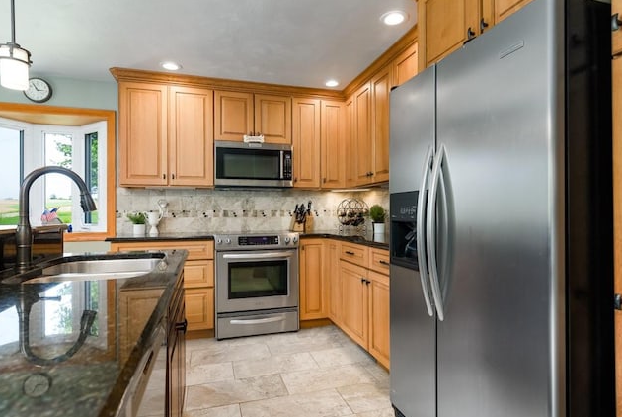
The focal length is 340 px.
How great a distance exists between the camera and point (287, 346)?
2.95 meters

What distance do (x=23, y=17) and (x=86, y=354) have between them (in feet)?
9.04

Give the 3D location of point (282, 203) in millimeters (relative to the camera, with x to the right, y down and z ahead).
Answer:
(-321, -62, 3921)

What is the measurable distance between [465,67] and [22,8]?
8.78ft

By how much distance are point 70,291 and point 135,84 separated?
277 cm

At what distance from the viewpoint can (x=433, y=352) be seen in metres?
1.53

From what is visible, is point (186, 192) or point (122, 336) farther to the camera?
point (186, 192)

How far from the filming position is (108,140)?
345 cm

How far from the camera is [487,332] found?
122 cm

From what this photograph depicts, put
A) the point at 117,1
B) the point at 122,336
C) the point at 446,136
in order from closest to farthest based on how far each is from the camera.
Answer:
1. the point at 122,336
2. the point at 446,136
3. the point at 117,1

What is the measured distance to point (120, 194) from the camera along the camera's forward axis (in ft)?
11.5

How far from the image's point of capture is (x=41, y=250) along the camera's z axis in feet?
5.30

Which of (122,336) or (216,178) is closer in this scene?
(122,336)

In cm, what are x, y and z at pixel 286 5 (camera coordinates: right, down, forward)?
(-15, -127, 216)

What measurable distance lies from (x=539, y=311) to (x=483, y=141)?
587 millimetres

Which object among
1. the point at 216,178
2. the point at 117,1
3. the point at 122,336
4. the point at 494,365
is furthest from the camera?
the point at 216,178

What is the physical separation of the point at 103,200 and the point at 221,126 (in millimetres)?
1458

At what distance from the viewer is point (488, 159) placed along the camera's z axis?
3.97ft

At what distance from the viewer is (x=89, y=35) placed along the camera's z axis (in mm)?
2526

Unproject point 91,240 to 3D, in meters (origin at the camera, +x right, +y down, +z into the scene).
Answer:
(-2.20, 0.32, 3.44)

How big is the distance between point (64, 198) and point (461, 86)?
387 centimetres

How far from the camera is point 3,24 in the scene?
239 centimetres

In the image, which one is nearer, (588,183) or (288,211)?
(588,183)
